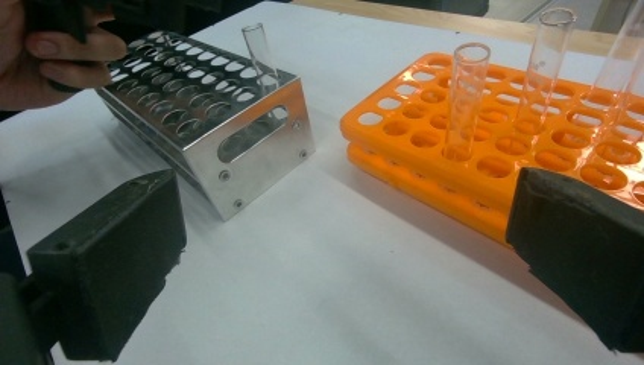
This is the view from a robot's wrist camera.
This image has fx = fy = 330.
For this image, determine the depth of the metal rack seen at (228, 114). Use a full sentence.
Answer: In this image, the depth of the metal rack seen at (228, 114) is roughly 22.3 centimeters.
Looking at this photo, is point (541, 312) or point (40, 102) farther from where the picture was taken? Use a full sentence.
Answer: Of point (541, 312) and point (40, 102), the one sitting further away is point (40, 102).
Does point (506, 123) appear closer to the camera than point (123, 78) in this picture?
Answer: Yes
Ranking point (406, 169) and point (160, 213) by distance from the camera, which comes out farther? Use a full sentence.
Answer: For point (406, 169) versus point (160, 213), the deeper object is point (406, 169).
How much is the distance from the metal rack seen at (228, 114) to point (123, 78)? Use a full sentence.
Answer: distance from the metal rack seen at (228, 114) to point (123, 78) is roughly 14.9 centimeters
